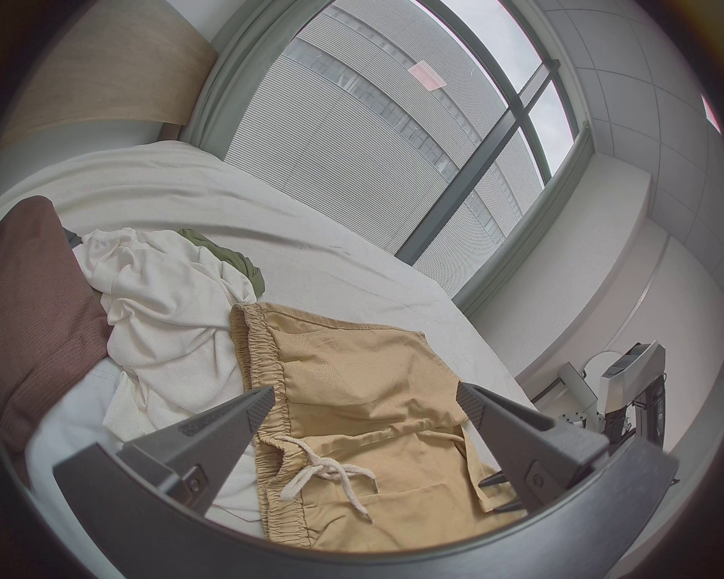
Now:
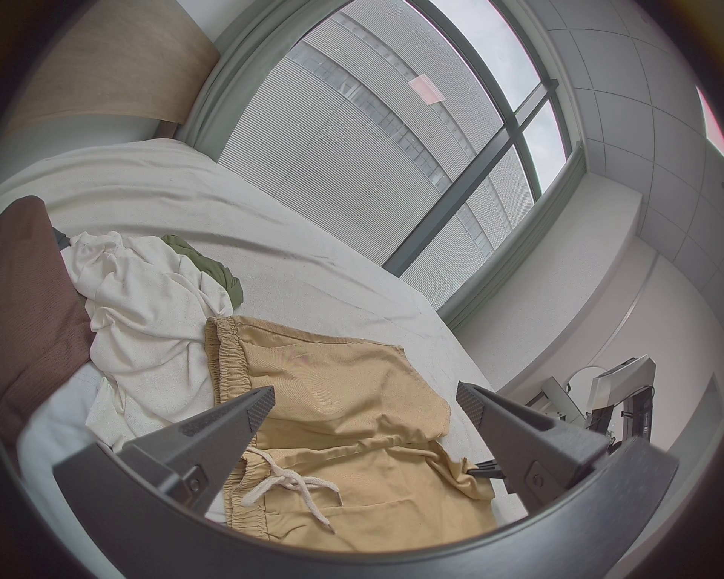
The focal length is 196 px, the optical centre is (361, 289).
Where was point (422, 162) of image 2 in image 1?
[426, 150]
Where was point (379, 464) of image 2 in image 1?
[411, 449]
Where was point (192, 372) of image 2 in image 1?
[220, 361]
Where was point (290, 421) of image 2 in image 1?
[325, 407]
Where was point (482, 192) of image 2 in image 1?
[490, 178]
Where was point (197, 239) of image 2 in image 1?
[212, 233]
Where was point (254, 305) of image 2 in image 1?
[276, 294]
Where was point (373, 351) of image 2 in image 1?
[396, 337]
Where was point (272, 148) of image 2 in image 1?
[277, 143]
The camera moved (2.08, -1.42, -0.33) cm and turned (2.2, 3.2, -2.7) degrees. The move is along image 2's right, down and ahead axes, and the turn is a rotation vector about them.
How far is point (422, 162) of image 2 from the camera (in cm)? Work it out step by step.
In image 1: (426, 150)
Lens distortion: too large to triangulate
Estimated depth ≈ 115.0 cm
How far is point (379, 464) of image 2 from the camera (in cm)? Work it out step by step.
In image 1: (411, 449)
Lens distortion: too large to triangulate
Estimated depth ≈ 21.5 cm
